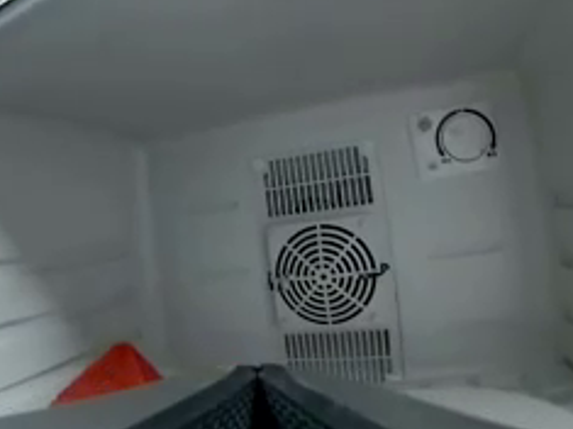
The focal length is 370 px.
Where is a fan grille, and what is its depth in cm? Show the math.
Location: (327, 274)
Endpoints: (290, 238), (362, 311)
Size in the image = √((362 - 290)² + (311 - 238)²) = 103 px
True size ≈ 8.3 cm
Depth = focal length · true size / size in the image = 370 · 8.3 / 103 = 29.8 cm
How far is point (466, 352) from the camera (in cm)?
25.4
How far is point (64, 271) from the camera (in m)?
0.254
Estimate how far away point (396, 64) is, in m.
0.236
